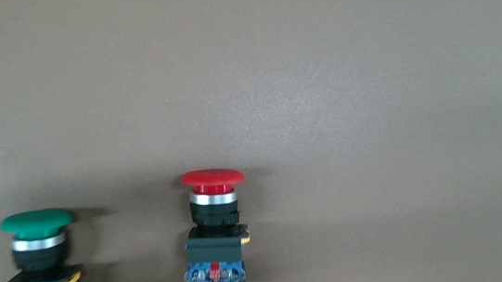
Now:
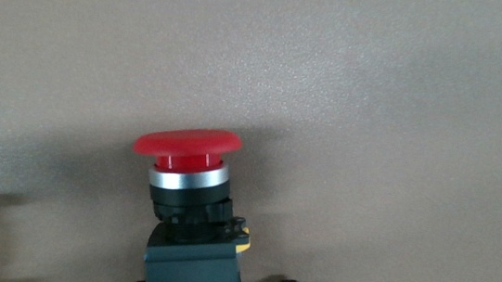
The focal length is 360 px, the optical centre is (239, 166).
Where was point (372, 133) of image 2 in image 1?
[328, 171]
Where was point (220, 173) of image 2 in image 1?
[232, 195]
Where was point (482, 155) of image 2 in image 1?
[401, 185]
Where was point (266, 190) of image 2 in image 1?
[261, 207]
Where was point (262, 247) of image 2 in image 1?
[258, 244]
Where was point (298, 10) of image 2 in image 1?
[280, 96]
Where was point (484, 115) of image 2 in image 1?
[402, 159]
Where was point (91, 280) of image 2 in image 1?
[148, 264]
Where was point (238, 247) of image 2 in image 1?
[242, 239]
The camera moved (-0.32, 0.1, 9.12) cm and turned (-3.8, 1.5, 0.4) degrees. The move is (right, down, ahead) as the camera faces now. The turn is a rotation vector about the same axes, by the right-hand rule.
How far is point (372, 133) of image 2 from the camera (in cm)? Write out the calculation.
Match in image 1: (328, 171)
Lens distortion: small
Corrected for the turn = (328, 171) rotated by (3.8, -1.5, -0.4) degrees = (318, 147)
Parallax in x = 318 - 372 = -54 px
Pixels from centre = 318 - 239 = 79 px
Depth = (focal length * move right - pixels from centre * move ahead) / parallax = (360 * (-0.32) - 79 * 9.12) / (-54) = (-115.2 - 720.48) / (-54) = -835.68 / (-54) = 15.5 cm
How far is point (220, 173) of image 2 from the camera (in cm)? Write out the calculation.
Match in image 1: (232, 195)
Lens distortion: small
Corrected for the turn = (232, 195) rotated by (3.8, -1.5, -0.4) degrees = (223, 171)
Parallax in x = 223 - 220 = 3 px, too small to triangulate
Depth by eye: about 13.3 cm
